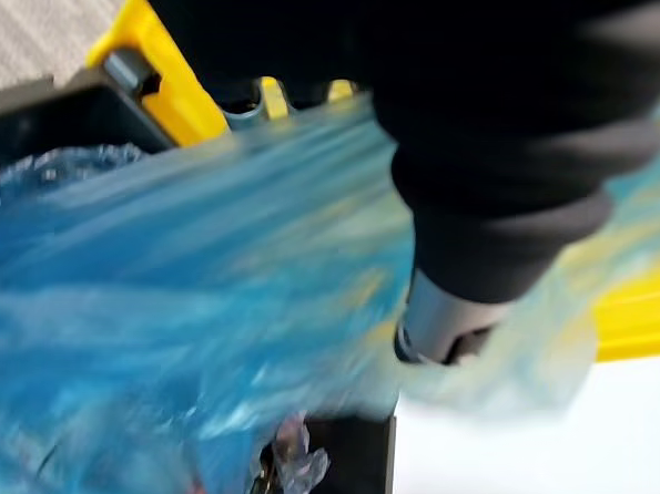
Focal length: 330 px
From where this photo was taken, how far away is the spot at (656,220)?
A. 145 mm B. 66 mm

A

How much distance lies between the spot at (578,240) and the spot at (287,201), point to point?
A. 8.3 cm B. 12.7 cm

A

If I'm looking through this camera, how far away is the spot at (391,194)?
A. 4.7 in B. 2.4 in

A

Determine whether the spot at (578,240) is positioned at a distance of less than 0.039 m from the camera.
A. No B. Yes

A

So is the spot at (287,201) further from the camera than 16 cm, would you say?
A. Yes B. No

B

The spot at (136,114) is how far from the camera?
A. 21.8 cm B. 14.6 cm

A

